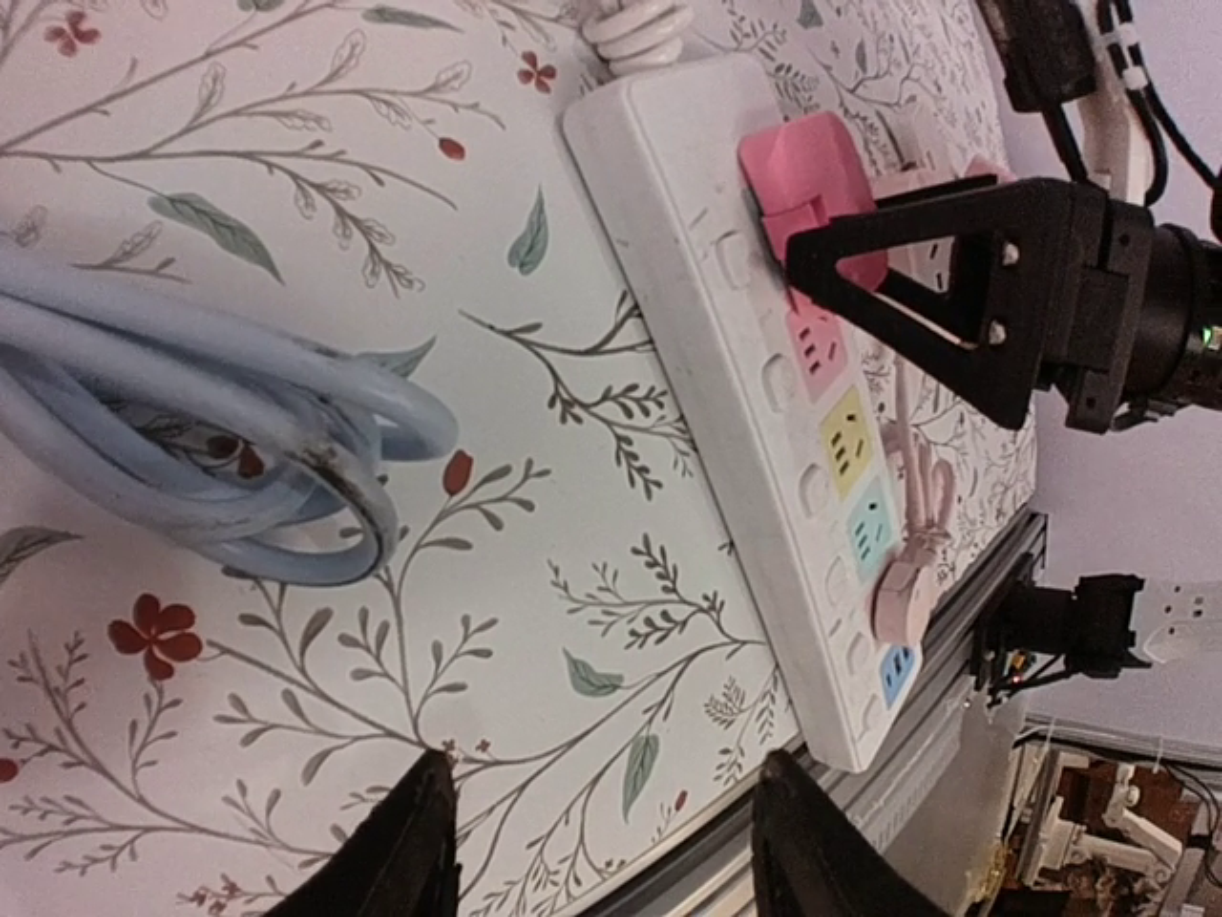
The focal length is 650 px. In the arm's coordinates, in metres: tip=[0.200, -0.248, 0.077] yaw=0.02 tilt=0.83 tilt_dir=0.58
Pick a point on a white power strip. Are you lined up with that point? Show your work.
White power strip: pixel (770, 386)
Spot straight below the gripper: (396, 656)
Error right in the picture ≈ 0.108 m
Error up in the picture ≈ 0.069 m
Picture right, in the arm's axes = (cos(yaw), sin(yaw)) = (cos(0.02), sin(0.02)) = (1.000, 0.020)
Picture up, in the arm's axes = (-sin(yaw), cos(yaw)) = (-0.020, 1.000)
Move = error right * picture right + error up * picture up = 0.108 * (1.000, 0.020) + 0.069 * (-0.020, 1.000) = (0.107, 0.071) m
New position = tip + move = (0.200, -0.248) + (0.107, 0.071) = (0.307, -0.177) m
Distance to move = sqrt(0.107^2 + 0.071^2) = 0.128 m
Lined up (within 0.02 m)? 0.128 >= 0.02, so no
